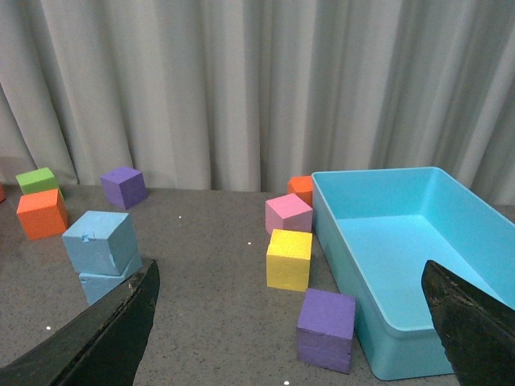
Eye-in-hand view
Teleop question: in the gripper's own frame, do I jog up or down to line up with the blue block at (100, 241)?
It's down.

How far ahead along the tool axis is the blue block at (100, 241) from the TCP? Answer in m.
Around 0.219 meters forward.

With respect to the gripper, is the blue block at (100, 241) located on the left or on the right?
Pretty sure it's left.

